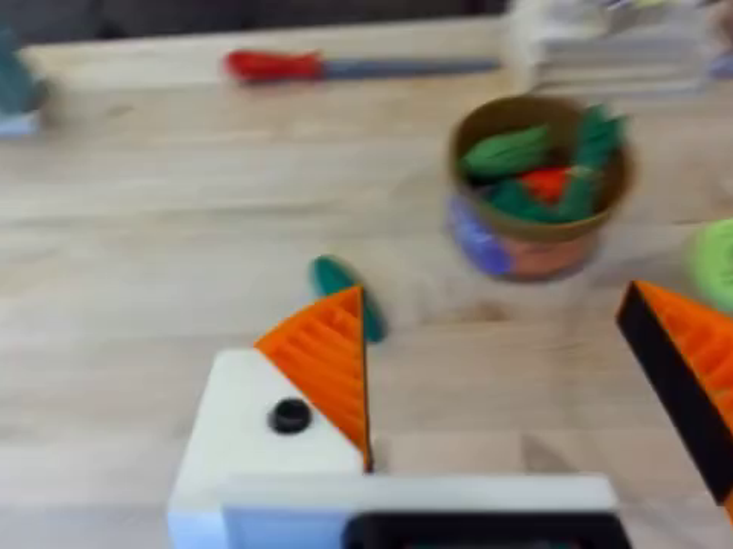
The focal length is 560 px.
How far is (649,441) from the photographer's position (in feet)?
1.342

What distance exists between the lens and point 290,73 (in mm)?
615

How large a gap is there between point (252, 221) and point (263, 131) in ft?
0.385

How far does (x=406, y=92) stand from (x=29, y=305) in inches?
16.96

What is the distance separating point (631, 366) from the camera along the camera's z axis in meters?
0.437

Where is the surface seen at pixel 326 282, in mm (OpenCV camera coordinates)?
(-33, 7, 458)

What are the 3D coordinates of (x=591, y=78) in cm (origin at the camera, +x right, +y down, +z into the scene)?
(23.4, -20.4, 58.4)

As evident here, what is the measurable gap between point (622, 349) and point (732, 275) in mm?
109

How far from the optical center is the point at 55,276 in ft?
1.677

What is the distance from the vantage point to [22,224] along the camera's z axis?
544 millimetres

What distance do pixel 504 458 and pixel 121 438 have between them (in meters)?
0.296

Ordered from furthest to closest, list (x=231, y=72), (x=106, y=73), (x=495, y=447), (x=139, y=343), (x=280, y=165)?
(x=106, y=73), (x=231, y=72), (x=280, y=165), (x=139, y=343), (x=495, y=447)

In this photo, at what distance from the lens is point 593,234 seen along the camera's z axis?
0.420 meters

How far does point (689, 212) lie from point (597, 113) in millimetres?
167

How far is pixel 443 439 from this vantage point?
419mm

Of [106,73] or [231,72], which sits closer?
[231,72]

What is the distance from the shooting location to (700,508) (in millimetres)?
385

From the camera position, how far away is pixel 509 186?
0.446 m

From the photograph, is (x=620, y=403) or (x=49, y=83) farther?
(x=49, y=83)

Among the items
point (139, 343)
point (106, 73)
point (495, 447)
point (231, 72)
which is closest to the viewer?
point (495, 447)

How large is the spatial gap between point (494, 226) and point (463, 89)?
257 mm

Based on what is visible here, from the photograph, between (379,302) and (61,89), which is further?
(61,89)

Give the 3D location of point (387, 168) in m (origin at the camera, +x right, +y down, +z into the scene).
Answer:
(0.020, -0.106, 0.555)
